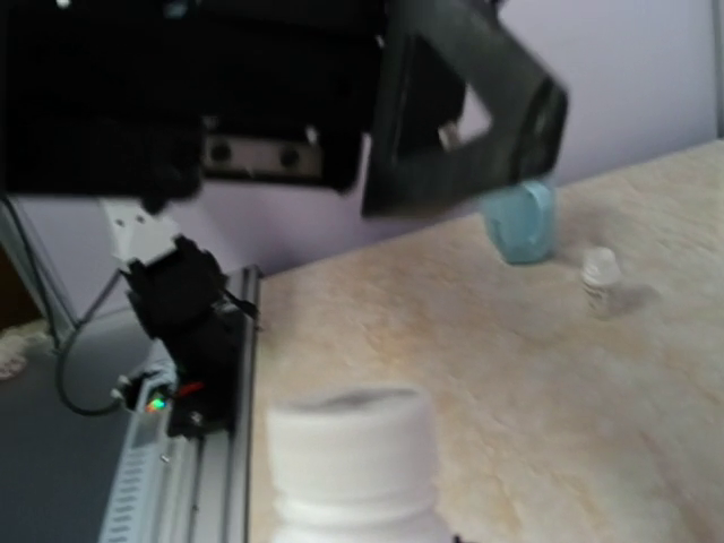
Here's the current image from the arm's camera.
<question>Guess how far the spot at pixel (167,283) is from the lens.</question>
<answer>50.4 cm</answer>
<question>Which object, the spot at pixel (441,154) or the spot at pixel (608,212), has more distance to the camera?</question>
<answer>the spot at pixel (608,212)</answer>
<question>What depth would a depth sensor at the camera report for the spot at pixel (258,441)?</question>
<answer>48.9 cm</answer>
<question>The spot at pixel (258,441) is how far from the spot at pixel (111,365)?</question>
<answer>28.1 cm</answer>
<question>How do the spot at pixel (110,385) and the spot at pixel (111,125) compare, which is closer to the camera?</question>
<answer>the spot at pixel (111,125)</answer>
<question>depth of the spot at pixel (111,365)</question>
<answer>66.9 cm</answer>
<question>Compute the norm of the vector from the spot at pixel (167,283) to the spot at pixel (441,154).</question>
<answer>43.4 cm</answer>
